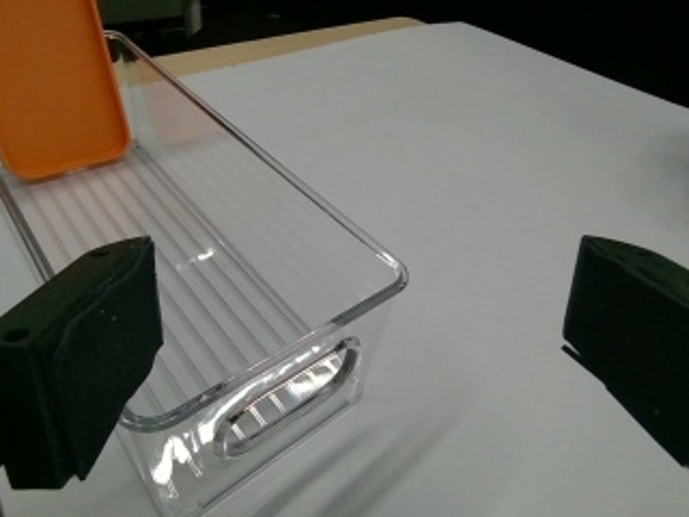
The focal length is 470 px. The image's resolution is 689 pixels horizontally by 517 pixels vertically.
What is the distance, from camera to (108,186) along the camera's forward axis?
0.285 metres

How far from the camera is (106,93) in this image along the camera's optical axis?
286 mm

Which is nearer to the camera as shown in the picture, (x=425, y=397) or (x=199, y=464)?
(x=199, y=464)

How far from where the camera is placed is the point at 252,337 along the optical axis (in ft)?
0.721

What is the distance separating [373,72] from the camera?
485 mm

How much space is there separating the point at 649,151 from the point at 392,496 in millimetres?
419

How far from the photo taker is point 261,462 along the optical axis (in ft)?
0.578

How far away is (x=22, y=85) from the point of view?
0.843ft

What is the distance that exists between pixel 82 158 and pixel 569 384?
30.8 centimetres

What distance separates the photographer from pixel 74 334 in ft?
0.212

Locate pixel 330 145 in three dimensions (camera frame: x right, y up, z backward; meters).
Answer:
(-0.011, 0.088, -0.364)

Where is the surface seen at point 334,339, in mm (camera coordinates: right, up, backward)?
(-3, -25, -146)

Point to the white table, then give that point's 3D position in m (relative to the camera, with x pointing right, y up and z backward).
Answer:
[547, 162], at (0.171, 0.081, -0.396)

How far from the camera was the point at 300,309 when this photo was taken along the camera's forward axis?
0.236 meters

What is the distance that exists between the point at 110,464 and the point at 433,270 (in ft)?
0.616

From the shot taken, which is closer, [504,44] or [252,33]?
[504,44]

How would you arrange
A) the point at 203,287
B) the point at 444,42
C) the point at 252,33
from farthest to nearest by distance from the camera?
the point at 252,33 > the point at 444,42 > the point at 203,287

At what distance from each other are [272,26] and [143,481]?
3.904ft
